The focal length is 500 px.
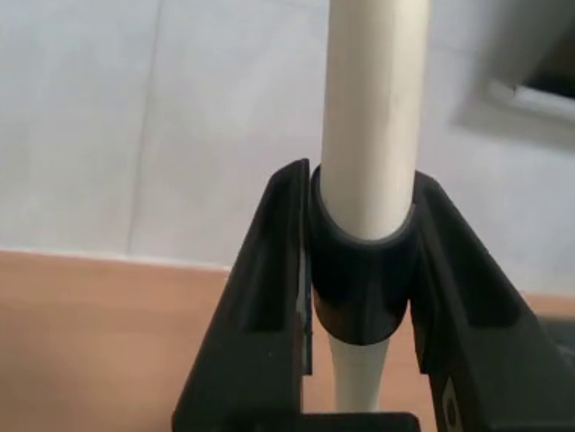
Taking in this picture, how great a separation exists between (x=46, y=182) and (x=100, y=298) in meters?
0.182

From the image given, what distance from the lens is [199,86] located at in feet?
2.118

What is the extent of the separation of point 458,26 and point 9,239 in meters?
0.679

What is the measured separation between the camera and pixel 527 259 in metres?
0.771

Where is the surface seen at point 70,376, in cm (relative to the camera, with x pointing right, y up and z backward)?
(-23.1, -17.1, -53.6)

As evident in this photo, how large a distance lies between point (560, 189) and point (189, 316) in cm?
56.9

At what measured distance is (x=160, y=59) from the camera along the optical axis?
618 mm

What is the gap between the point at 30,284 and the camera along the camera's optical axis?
628 mm

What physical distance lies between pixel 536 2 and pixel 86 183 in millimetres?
647

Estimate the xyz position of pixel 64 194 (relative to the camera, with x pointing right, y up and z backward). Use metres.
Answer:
(-0.311, 0.031, -0.699)

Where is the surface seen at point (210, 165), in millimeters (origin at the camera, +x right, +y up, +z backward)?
(-109, 74, -713)

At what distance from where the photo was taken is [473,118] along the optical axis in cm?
64.7

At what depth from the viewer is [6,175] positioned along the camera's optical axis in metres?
0.669

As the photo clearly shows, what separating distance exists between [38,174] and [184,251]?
0.236m

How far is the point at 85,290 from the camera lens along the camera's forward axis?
0.646 meters

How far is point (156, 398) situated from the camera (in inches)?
21.39

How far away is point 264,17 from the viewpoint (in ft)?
1.983

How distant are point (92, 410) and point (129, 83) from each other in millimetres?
384
